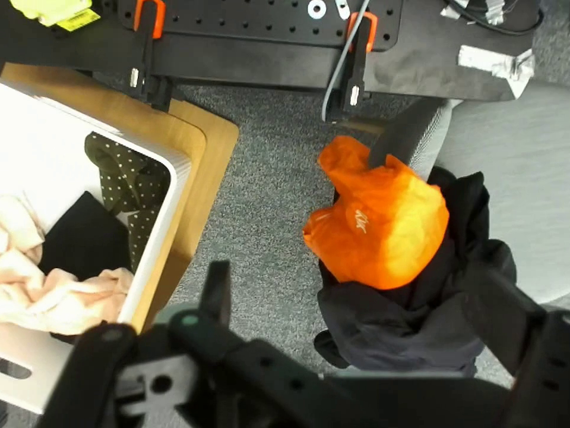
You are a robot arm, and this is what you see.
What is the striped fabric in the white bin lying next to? The patterned fabric in the white bin has dots rather than stripes, and it lies next to a plain black cloth.
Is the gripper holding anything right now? No, the gripper doesn't appear to be holding anything.
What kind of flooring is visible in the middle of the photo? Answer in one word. Carpet
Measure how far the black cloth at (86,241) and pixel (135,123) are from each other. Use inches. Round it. 7 inches.
